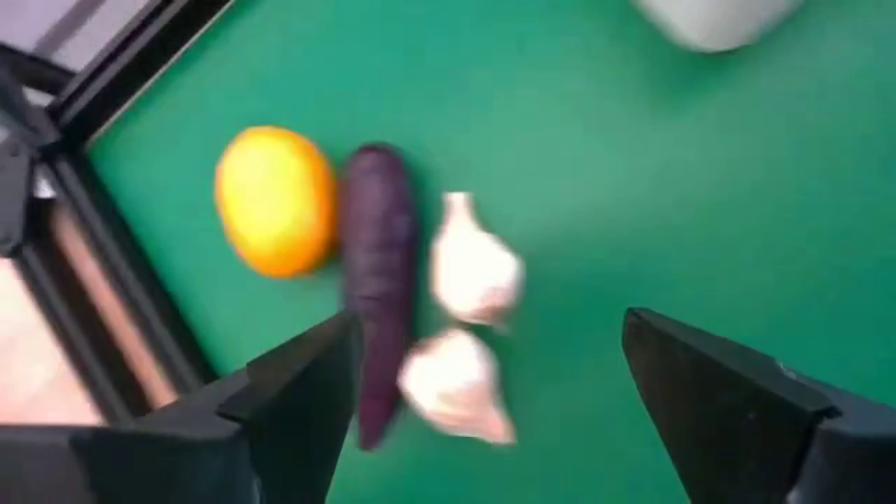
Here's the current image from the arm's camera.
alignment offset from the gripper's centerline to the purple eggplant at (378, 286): 4.6 centimeters to the left and 3.4 centimeters down
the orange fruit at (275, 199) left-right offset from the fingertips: 9.7 centimeters to the left
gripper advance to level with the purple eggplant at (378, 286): 10.6 centimeters
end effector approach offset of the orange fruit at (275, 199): 12.0 centimeters
